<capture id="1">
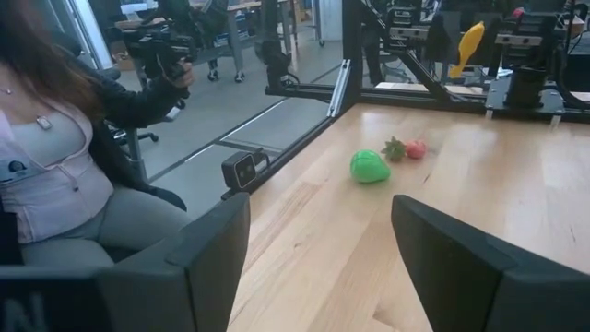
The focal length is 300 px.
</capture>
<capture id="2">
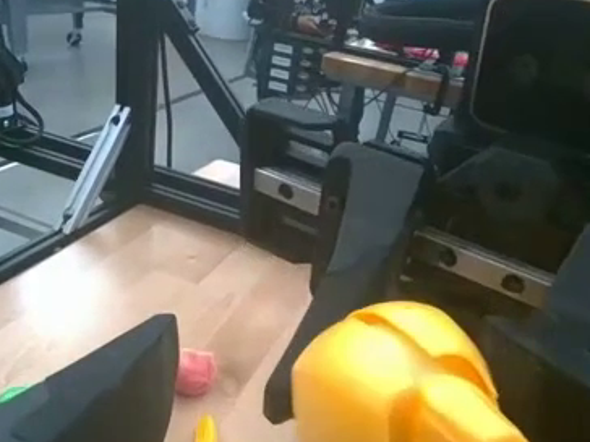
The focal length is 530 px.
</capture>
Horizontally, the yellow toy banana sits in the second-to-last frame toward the right.
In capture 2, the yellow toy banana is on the right.
